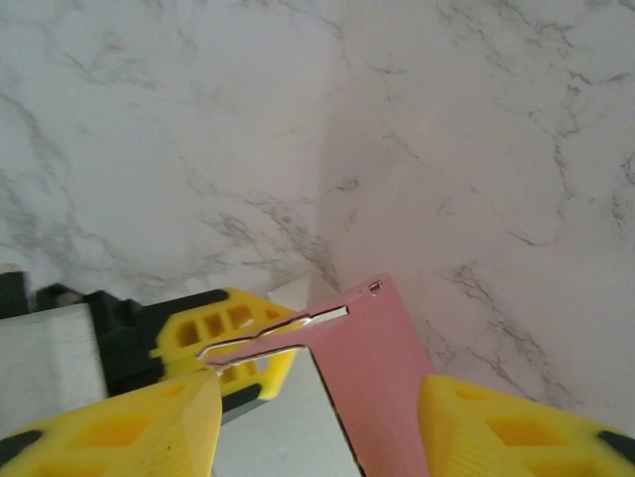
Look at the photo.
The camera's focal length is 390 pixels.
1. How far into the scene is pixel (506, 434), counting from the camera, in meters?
Depth: 0.071m.
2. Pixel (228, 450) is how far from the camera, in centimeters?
About 26.0cm.
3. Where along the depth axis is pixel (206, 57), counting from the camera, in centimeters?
Somewhere near 26.0cm.
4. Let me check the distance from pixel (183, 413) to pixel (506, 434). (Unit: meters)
Estimated: 0.059m.
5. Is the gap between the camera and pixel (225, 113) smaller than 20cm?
No
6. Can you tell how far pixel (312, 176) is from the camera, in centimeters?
Its depth is about 24.5cm.
